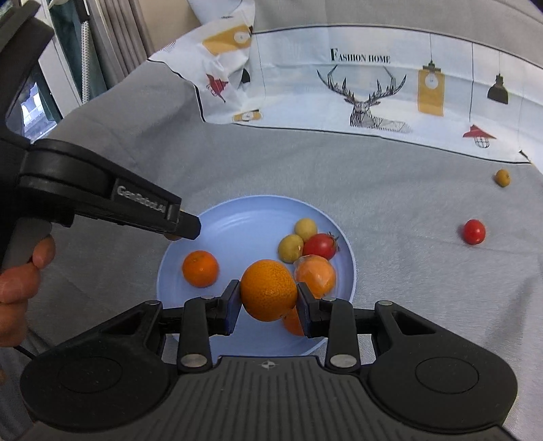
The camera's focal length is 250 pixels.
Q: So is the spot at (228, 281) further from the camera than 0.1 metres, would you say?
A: Yes
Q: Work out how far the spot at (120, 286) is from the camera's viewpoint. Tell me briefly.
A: 0.266 metres from the camera.
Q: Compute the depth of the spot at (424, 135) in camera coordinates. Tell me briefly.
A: Looks like 0.378 metres.
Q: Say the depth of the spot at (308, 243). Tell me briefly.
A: I'd say 0.247 metres.
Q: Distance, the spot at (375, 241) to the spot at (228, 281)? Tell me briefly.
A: approx 0.164 metres
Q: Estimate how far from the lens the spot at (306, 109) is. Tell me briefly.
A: Maybe 0.480 metres.
